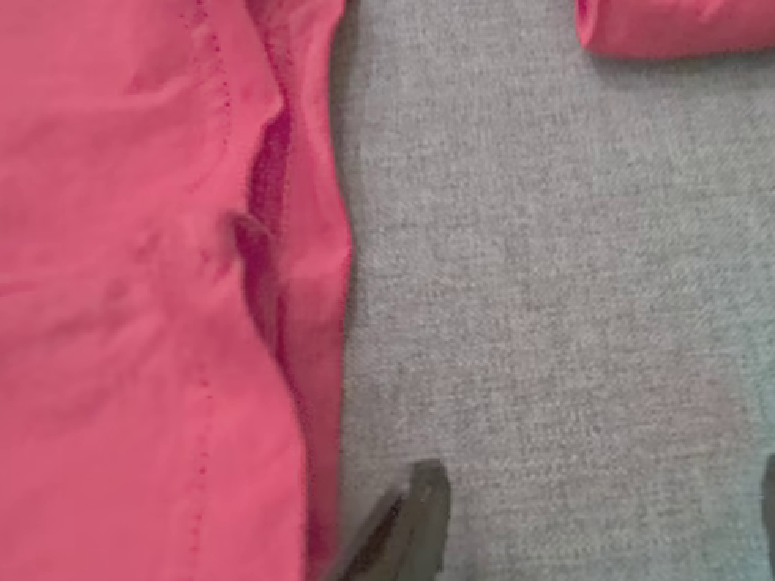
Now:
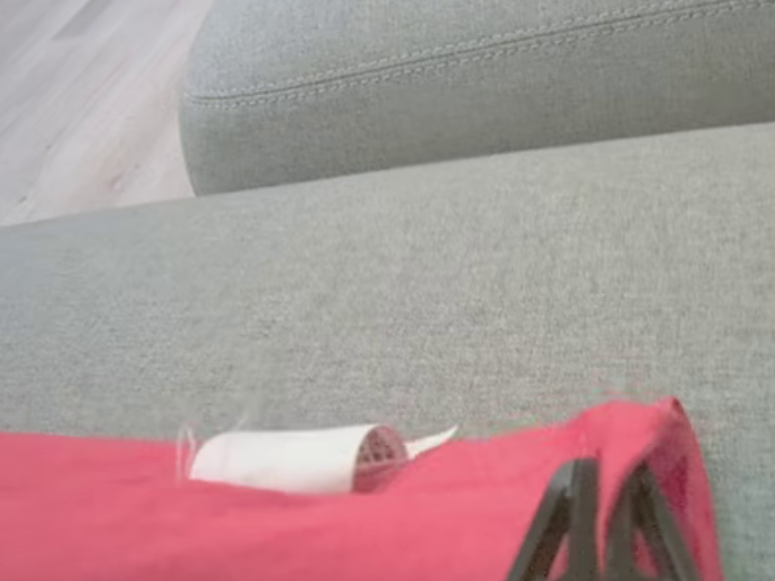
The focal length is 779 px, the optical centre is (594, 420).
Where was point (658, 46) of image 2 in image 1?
out of view
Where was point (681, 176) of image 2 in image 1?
out of view
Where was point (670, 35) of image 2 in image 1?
out of view
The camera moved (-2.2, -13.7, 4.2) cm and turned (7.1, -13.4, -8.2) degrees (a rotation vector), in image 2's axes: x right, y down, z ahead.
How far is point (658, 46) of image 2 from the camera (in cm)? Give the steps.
In image 1: out of view, so can't triangulate
Depth ~ 39.2 cm
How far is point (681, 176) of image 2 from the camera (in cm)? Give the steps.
In image 1: out of view, so can't triangulate
Depth ~ 25.2 cm
